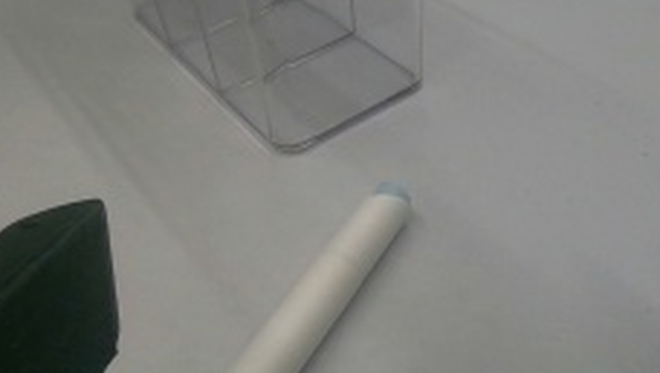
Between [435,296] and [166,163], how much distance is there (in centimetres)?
9.6

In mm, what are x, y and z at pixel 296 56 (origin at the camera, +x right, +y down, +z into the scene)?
(-9, -37, 176)

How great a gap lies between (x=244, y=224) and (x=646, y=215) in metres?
0.11

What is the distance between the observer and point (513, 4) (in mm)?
252

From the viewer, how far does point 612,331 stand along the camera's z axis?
0.14 metres

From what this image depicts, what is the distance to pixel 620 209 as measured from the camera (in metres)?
0.17

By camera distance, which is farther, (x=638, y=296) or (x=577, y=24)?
(x=577, y=24)

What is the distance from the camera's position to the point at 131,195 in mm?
191

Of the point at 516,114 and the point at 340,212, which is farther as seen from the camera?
the point at 516,114

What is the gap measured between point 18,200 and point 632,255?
0.580ft

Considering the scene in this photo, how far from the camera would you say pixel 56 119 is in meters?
0.22

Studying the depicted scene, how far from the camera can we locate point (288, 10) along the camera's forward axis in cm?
16.5

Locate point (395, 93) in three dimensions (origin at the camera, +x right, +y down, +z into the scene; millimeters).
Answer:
(22, -31, 210)

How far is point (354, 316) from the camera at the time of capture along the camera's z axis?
15.4cm

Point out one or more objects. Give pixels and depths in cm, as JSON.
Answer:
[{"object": "white pen", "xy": [279, 342], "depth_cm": 13.8}]

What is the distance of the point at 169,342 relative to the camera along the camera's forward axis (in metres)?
0.15

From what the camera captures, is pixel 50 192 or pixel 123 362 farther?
pixel 50 192

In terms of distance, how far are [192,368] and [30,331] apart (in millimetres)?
89
